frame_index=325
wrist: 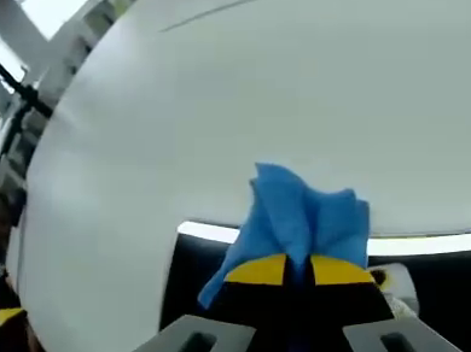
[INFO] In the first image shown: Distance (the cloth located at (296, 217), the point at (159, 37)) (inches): 16.1
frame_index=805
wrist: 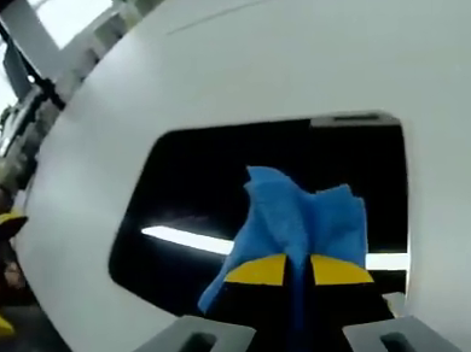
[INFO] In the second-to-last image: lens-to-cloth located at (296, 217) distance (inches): 4.6
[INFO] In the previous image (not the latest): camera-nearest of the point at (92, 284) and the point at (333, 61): point at (333, 61)
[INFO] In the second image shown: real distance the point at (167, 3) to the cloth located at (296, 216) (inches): 42.6
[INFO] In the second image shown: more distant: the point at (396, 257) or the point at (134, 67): point at (134, 67)
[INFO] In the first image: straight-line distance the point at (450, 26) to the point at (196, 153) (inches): 10.1
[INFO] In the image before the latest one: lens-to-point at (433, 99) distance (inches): 5.0
